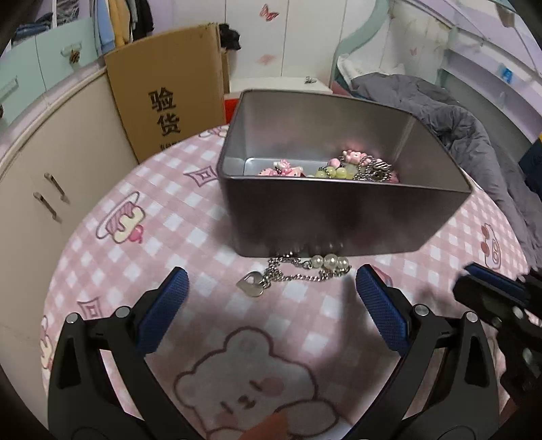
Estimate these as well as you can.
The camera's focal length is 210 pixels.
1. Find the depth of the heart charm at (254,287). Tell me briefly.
11.6 centimetres from the camera.
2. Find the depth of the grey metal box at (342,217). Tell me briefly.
9.5 centimetres from the camera.
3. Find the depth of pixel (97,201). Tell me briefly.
55.8 centimetres from the camera.
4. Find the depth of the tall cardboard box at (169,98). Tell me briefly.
65.7 centimetres from the camera.
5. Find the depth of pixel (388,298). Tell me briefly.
7.6 centimetres from the camera.
